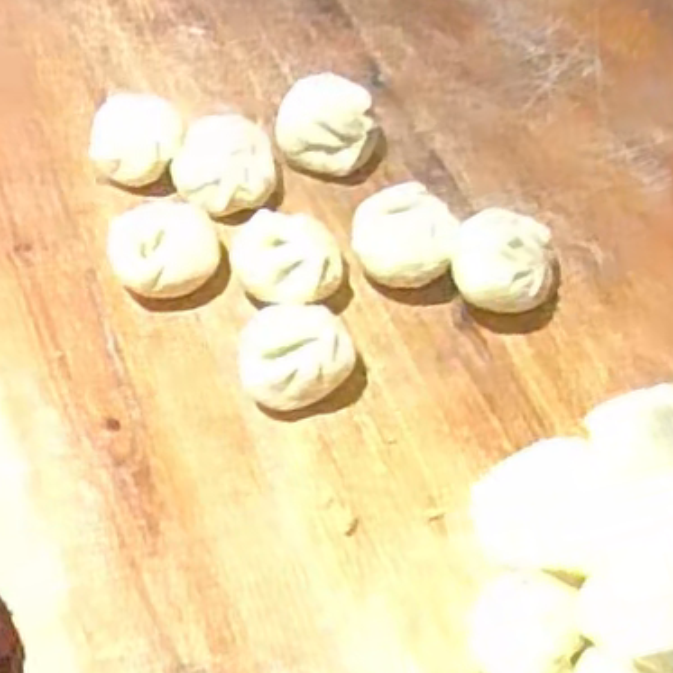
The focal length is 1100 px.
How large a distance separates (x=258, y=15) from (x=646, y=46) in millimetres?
230

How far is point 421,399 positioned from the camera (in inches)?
20.38

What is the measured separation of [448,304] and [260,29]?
0.731ft

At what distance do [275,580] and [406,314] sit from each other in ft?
0.485

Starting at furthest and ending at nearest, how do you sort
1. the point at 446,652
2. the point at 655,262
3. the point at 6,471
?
the point at 655,262, the point at 6,471, the point at 446,652

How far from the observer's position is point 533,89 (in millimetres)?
622

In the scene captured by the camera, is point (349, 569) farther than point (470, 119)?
No

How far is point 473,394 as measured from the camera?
51.8 centimetres

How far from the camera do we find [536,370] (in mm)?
525

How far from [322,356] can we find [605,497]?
0.133 meters

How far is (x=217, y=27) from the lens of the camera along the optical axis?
651mm

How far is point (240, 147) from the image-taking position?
553 millimetres

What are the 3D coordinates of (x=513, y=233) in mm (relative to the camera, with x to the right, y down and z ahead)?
(83, -48, 518)

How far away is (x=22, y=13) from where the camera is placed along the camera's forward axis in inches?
26.07

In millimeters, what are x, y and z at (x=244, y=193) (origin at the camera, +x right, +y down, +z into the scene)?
(-47, -72, 555)

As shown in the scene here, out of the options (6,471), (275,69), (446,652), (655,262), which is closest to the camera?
(446,652)

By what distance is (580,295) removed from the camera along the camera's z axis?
1.794 feet

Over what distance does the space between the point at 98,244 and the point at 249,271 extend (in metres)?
0.088

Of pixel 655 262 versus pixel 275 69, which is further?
pixel 275 69

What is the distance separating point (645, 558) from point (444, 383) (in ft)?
0.409

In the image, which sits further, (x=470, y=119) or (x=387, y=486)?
(x=470, y=119)

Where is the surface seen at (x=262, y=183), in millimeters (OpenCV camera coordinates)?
(-38, -79, 560)

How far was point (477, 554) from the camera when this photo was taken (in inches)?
18.29
